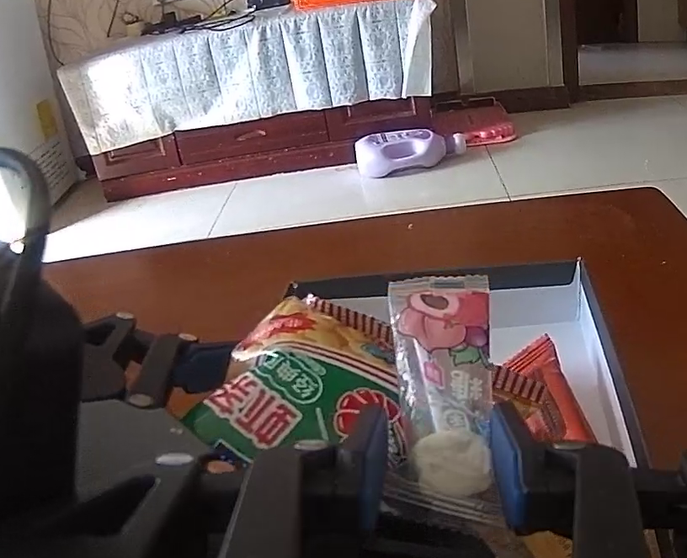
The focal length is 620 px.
Say the depth of the spot at <139, 240>. Answer in centimeters. Leave out the unit.
176.4
what is distance of the spot at <206, 325> to the camera
Answer in centimeters. Leave out the unit.
42.4
Could you estimate how far the spot at <567, 297> is from the camera, in centimeters? Leave out the unit.
34.3
